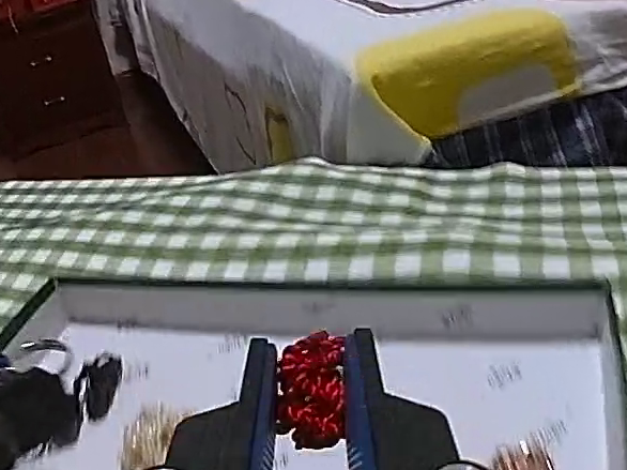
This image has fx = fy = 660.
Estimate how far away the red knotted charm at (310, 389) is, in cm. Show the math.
Physical size: about 2.3 cm
Edge pixels: (309, 448), (312, 333)
Apparent size = sqrt((312 - 309)^2 + (448 - 333)^2) = 115 px
Distance from the camera = focal length * physical size / apparent size = 660 * 2.3 / 115 = 13.2 cm
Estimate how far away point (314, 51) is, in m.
0.605
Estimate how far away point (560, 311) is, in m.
0.308
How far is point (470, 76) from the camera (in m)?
0.561
